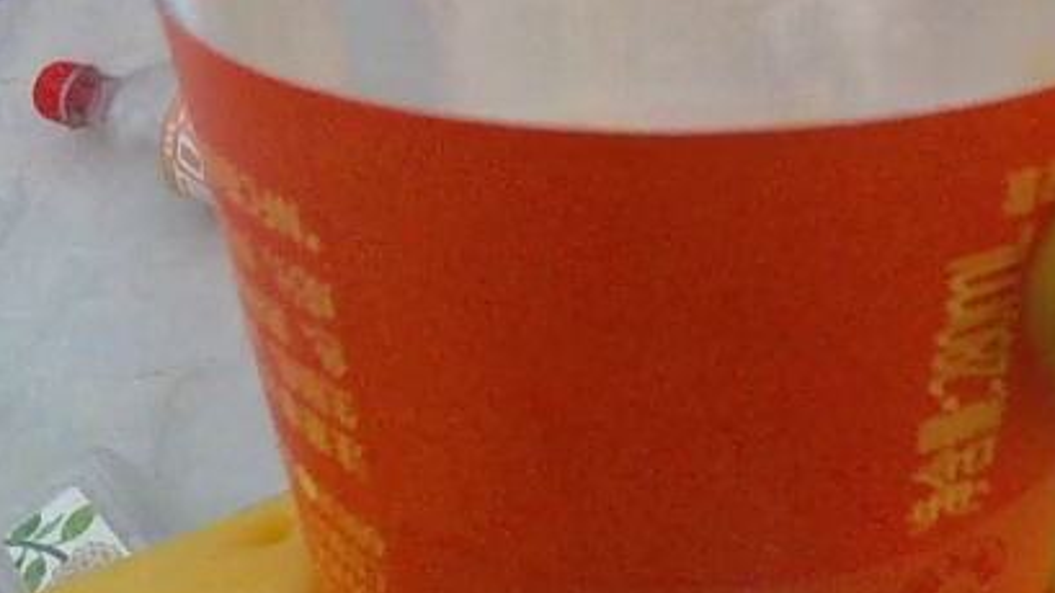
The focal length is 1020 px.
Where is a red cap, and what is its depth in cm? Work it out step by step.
Position in the image: (68, 83)
Edge pixels: (55, 122), (75, 63)
Apparent size = sqrt((75 - 55)**2 + (122 - 63)**2) = 62 px
Actual size ~ 2.9 cm
Depth = focal length * actual size / apparent size = 1020 * 2.9 / 62 = 47.7 cm
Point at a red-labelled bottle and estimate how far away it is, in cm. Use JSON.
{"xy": [138, 109], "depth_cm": 45.0}
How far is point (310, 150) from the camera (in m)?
0.046
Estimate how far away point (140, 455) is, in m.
0.408
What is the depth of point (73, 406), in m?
0.420
